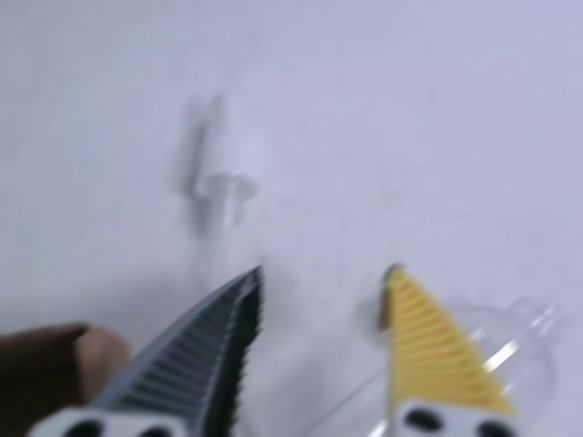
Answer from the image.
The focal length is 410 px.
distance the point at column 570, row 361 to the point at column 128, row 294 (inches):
6.8
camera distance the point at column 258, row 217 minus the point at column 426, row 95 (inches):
-1.3
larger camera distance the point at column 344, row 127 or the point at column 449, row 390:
point at column 344, row 127
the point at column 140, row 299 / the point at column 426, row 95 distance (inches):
6.3
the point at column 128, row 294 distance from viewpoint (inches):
6.3
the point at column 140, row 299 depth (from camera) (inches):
6.3
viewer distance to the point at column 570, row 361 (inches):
6.2
